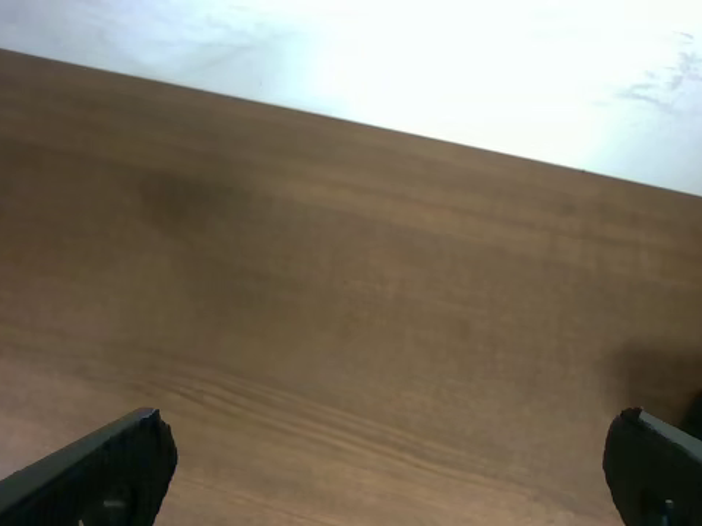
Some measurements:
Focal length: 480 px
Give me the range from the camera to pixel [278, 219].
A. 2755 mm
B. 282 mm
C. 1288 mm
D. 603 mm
D.
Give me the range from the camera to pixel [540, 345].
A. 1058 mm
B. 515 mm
B.
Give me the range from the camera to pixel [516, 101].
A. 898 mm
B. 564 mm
B.
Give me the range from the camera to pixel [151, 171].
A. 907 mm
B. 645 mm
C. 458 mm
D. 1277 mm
B.
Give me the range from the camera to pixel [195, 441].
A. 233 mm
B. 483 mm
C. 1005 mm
B.
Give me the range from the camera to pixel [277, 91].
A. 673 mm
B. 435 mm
A.
